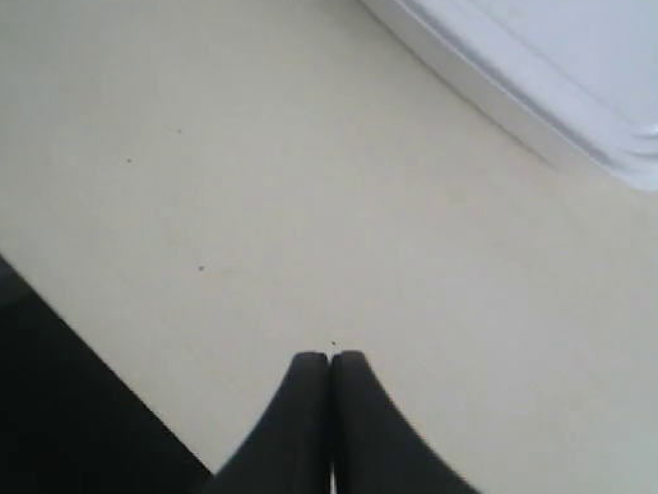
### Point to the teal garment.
No teal garment in this image.

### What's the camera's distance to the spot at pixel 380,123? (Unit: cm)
Approx. 29.2 cm.

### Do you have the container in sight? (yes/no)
Yes.

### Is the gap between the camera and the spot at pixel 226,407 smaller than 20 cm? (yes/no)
No.

